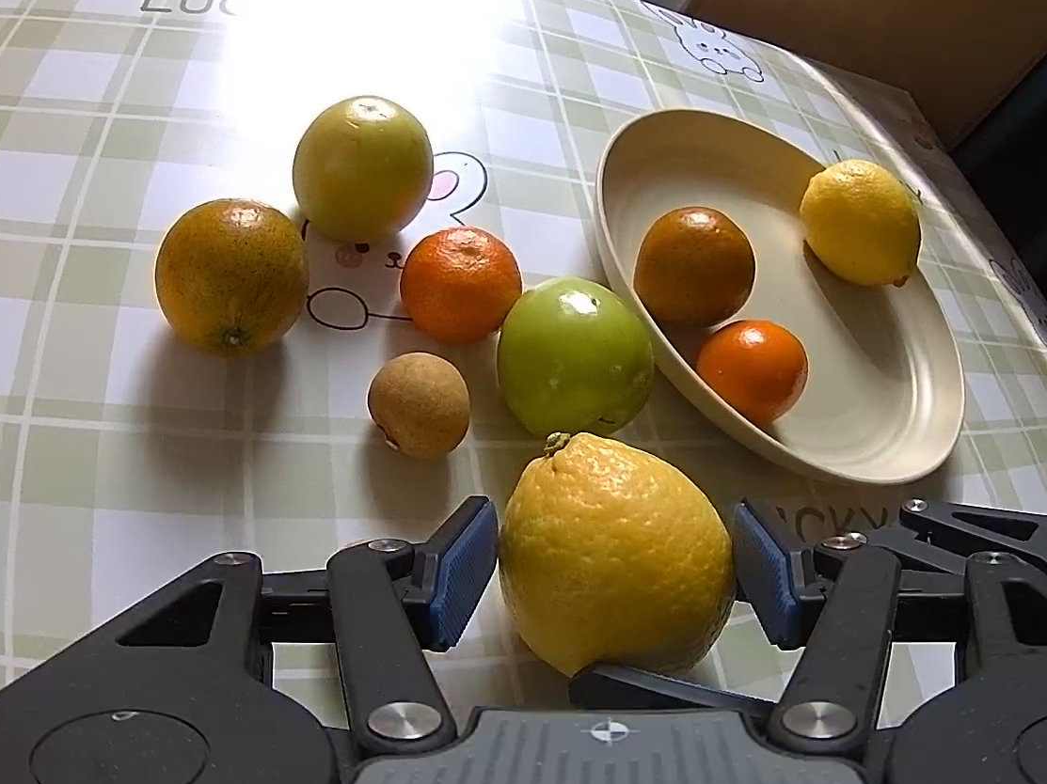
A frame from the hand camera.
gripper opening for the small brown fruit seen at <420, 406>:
1.1 in.
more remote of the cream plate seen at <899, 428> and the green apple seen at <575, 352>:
The cream plate.
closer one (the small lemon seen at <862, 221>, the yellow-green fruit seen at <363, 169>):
The yellow-green fruit.
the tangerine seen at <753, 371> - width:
1.4 in.
